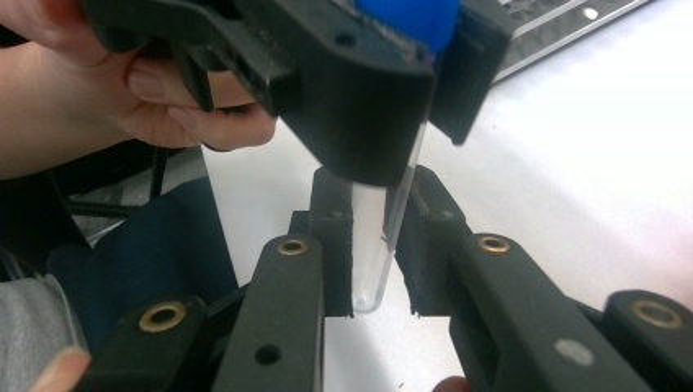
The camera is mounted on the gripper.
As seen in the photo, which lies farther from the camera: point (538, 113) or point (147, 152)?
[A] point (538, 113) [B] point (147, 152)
B
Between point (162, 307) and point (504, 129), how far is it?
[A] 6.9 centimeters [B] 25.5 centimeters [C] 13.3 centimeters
B
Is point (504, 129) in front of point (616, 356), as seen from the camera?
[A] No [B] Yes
A
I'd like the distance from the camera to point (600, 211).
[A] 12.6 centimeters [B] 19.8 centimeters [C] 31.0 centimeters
B
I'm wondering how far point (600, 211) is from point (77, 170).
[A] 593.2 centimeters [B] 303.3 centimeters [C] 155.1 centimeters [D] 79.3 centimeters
C
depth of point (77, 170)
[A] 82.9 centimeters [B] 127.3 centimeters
B
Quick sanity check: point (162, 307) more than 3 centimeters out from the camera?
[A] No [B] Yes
B
